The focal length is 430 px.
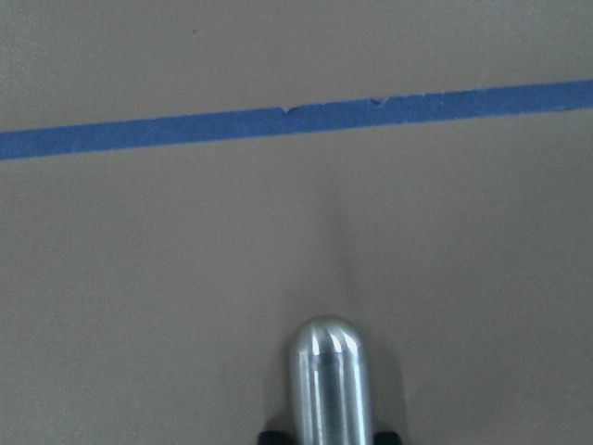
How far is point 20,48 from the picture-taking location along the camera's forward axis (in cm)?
15.2

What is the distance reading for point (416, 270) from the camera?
0.492 ft

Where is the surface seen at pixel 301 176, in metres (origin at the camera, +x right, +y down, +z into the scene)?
(0.002, -0.017, 0.150)

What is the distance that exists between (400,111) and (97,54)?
0.108m

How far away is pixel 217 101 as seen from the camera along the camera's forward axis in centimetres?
15.1

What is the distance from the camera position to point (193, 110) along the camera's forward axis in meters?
0.151

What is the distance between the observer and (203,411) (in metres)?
0.151

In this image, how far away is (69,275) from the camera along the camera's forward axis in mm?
152

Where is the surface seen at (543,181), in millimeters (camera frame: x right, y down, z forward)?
(86, -15, 149)

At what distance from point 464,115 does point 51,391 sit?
0.175 m

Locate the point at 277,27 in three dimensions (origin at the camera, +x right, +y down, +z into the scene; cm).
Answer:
(-0.7, -6.9, 15.0)

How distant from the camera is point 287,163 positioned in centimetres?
15.1

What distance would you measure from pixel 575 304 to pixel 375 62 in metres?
0.109

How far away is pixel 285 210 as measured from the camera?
0.494ft

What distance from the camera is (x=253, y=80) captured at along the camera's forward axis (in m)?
0.151

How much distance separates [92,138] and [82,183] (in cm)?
1.6

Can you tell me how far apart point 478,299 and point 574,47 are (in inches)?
3.70

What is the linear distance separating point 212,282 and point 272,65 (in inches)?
3.10
